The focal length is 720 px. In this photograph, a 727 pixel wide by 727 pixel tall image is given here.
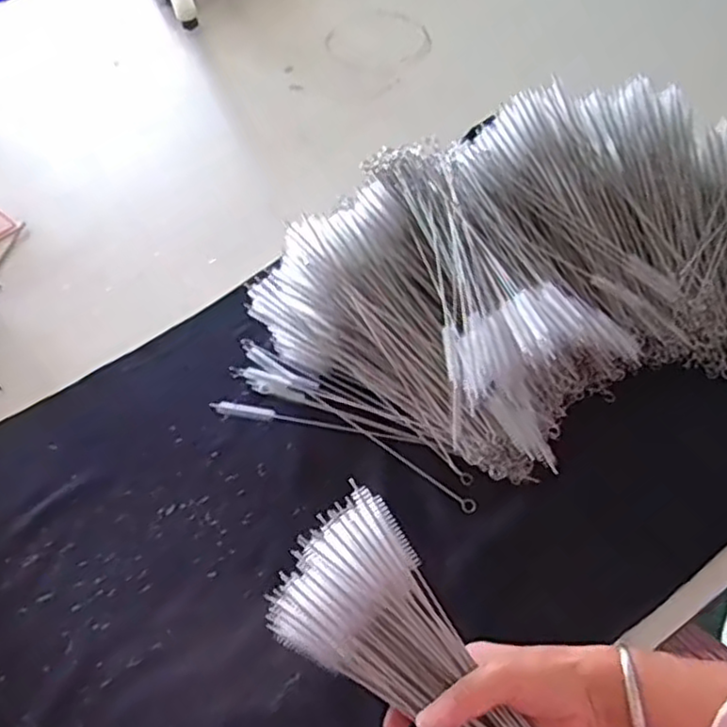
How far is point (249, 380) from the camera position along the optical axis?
64.4cm

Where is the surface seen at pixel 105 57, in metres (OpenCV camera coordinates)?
(-0.348, -0.416, 1.034)

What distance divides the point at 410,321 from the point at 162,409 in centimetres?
22.8

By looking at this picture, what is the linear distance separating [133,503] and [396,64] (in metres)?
0.652

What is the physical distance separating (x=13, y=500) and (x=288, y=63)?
25.15 inches

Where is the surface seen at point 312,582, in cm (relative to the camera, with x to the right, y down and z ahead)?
(-3.2, 13.9, 45.6)

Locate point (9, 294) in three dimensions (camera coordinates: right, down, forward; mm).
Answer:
(-351, -68, 756)

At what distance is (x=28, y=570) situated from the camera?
0.565 meters

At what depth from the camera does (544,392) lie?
559 millimetres

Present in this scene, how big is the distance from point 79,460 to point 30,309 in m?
0.205

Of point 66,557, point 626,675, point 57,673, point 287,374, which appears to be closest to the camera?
point 626,675

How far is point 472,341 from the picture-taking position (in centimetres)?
53.5

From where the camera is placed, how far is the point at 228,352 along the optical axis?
65.1 cm

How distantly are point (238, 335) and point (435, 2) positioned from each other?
67.5 cm

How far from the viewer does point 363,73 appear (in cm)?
94.0

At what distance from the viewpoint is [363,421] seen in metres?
0.599

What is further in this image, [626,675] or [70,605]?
[70,605]

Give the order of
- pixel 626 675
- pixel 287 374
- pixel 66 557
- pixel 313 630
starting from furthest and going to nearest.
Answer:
pixel 287 374 > pixel 66 557 > pixel 313 630 > pixel 626 675

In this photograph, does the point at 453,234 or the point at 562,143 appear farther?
the point at 562,143

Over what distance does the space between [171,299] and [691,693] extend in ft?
1.845

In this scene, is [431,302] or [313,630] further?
[431,302]

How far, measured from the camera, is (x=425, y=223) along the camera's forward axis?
24.09 inches

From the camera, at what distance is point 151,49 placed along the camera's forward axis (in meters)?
1.028
